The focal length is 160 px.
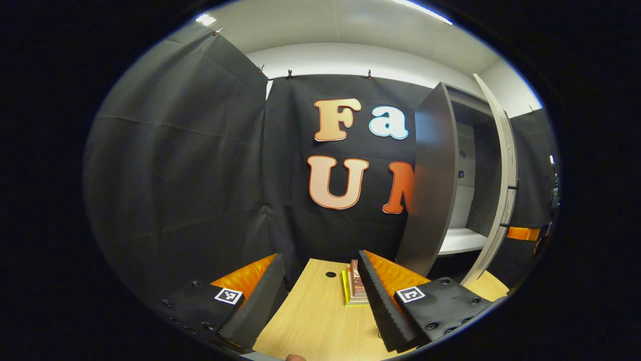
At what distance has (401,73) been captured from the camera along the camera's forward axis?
0.864 meters

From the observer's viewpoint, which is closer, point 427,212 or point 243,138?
point 427,212

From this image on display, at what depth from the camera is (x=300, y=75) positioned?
919 millimetres

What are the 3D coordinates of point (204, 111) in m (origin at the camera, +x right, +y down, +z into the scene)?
(-0.453, -0.317, 0.446)

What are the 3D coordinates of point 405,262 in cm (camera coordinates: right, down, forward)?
(38.2, 40.7, 55.7)

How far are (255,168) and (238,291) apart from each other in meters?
0.855

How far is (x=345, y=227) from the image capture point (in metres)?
0.888

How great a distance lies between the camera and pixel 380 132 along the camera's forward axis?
830 mm

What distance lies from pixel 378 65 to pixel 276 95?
0.828 meters

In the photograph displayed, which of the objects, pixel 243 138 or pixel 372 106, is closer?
pixel 243 138

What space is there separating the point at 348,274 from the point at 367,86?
1248 millimetres

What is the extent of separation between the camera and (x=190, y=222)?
421 mm

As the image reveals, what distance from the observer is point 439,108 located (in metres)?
0.383

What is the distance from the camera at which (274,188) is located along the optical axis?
3.026ft

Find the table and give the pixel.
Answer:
(316, 321)

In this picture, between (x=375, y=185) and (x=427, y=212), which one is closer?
(x=427, y=212)

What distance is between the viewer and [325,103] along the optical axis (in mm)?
897

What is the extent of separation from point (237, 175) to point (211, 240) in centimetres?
37.2

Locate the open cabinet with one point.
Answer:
(465,170)
